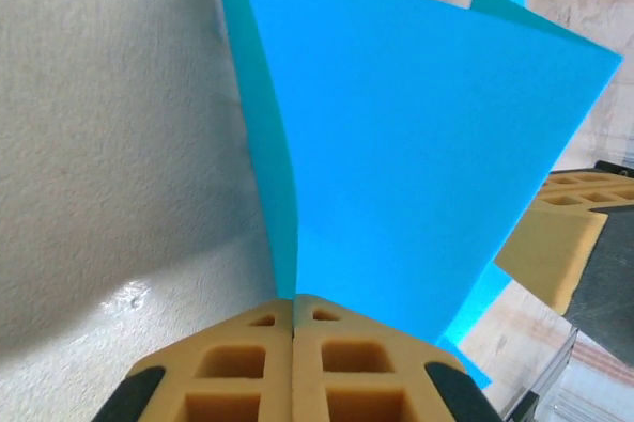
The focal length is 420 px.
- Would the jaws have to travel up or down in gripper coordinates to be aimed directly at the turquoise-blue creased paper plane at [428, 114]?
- up
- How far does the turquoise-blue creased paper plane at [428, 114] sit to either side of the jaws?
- right by 3.5 centimeters
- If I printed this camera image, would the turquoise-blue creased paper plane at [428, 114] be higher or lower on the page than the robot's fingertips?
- higher
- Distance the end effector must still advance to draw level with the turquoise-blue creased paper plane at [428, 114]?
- 3.1 centimeters
